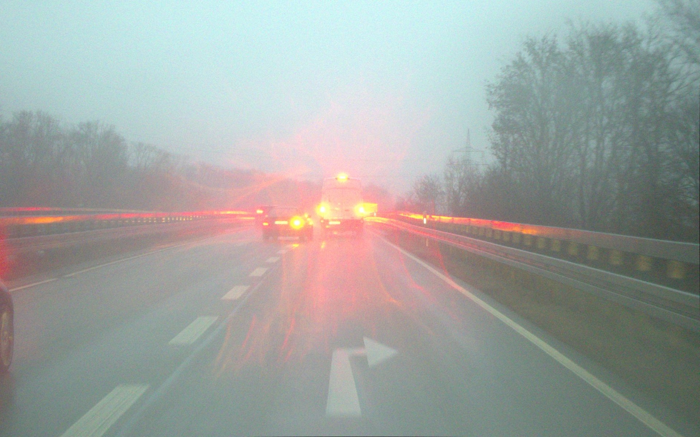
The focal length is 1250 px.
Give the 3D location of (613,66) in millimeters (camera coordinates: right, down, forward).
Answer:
(6618, -3650, 31114)

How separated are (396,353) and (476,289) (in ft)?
29.8

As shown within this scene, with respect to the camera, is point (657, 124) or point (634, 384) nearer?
point (634, 384)

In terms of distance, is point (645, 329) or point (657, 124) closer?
point (645, 329)

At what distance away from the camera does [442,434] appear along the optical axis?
26.7ft

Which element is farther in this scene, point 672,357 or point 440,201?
point 440,201

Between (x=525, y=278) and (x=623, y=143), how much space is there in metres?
13.7

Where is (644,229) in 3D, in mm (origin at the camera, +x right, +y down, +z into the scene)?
(7513, 398, 31648)

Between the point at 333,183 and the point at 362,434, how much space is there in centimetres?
4862

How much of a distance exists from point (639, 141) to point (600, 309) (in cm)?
1499

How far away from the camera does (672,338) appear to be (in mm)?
13772

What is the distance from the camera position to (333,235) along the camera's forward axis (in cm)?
5636

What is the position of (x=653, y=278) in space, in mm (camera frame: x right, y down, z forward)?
(3344, 703, 13679)

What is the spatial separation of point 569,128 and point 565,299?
2540cm

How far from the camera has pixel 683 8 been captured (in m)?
22.7

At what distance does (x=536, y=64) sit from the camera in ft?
147

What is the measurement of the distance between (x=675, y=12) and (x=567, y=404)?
14.8m

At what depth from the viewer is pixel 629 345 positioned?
1280 centimetres

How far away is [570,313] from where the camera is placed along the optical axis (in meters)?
16.9

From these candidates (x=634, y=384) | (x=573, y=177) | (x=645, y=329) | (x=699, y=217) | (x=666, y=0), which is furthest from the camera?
(x=573, y=177)

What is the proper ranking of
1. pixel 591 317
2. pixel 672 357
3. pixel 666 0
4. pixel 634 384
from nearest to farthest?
pixel 634 384, pixel 672 357, pixel 591 317, pixel 666 0

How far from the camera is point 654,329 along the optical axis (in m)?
13.7

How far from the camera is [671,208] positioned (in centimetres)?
2985
